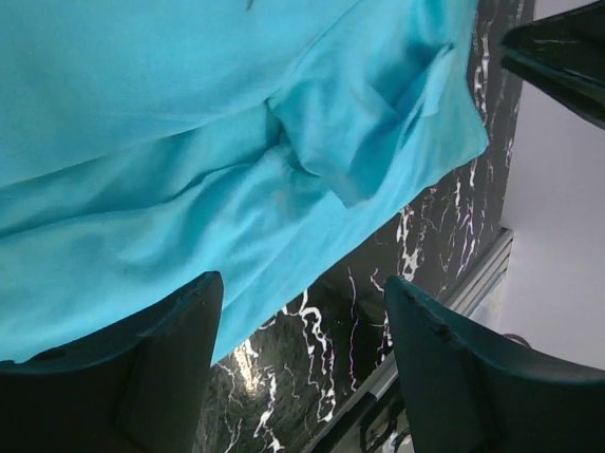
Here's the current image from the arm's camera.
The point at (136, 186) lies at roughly 165 mm from the camera.
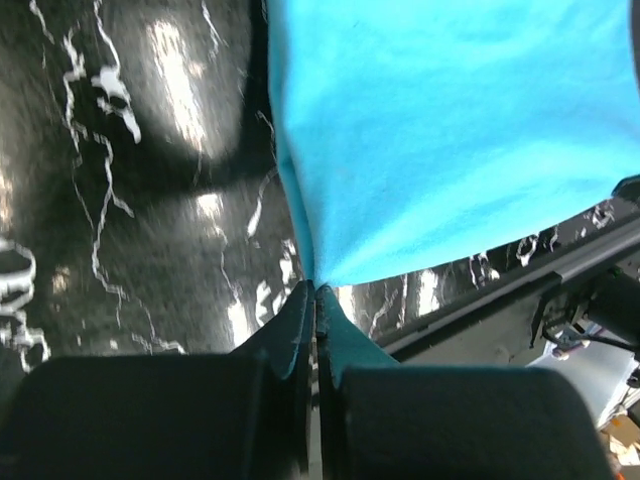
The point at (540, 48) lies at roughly 207 mm from the camera.
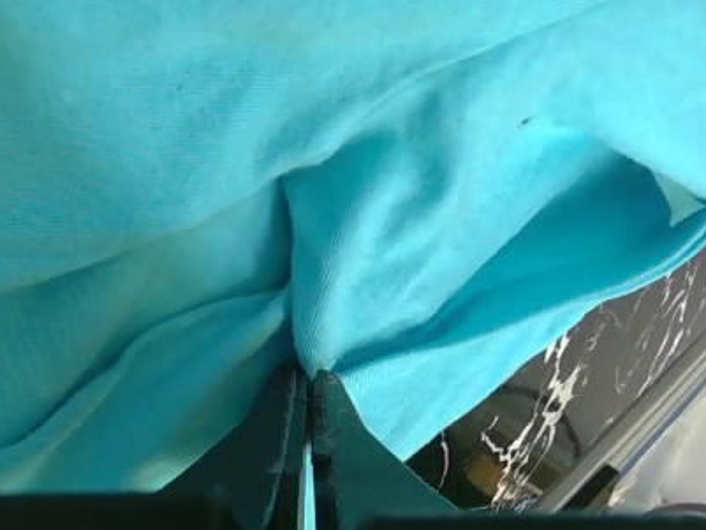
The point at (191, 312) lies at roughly 122 mm from the camera.
